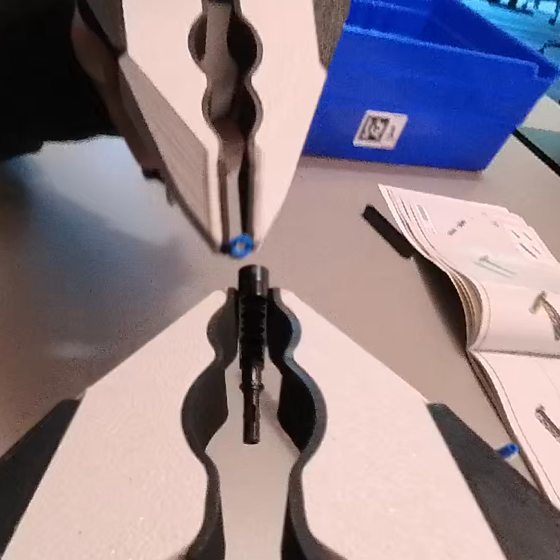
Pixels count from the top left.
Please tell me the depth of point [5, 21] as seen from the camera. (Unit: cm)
27 centimetres.
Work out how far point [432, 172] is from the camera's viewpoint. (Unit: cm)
53 centimetres.
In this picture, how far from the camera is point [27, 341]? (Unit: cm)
25 centimetres.
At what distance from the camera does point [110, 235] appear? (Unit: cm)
32 centimetres.
